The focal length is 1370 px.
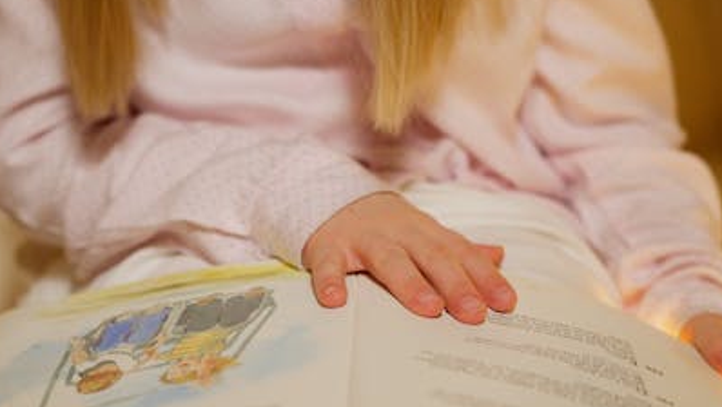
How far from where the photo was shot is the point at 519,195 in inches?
32.7

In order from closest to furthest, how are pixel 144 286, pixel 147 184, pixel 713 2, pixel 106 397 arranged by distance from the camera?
pixel 106 397, pixel 144 286, pixel 147 184, pixel 713 2

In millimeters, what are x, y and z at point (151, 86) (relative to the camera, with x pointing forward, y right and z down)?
(818, -125, -70)

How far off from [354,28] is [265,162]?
0.11 meters

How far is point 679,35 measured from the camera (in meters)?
1.15

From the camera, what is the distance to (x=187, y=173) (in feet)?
2.54

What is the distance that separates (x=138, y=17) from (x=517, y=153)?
0.24 m

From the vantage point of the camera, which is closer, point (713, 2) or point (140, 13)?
point (140, 13)

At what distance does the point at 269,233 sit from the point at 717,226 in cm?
29

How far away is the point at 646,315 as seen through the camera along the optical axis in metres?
0.76

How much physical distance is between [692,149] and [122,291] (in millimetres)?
643

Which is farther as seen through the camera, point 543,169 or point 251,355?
point 543,169

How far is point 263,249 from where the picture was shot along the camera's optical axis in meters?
0.71

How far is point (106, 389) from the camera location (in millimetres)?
554

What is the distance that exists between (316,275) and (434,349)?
0.09 m

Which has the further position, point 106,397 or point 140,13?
point 140,13

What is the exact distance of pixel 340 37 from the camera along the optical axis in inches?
31.9

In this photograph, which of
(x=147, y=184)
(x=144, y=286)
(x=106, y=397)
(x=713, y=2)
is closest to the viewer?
(x=106, y=397)

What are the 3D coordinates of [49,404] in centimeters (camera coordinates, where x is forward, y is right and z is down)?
(56, -13, 8)

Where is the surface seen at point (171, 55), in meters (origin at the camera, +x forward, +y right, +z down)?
(0.81, -0.11, -0.09)

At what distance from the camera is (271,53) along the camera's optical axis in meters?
0.81

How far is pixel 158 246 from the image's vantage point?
774 mm

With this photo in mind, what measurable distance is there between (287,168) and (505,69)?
0.17 metres
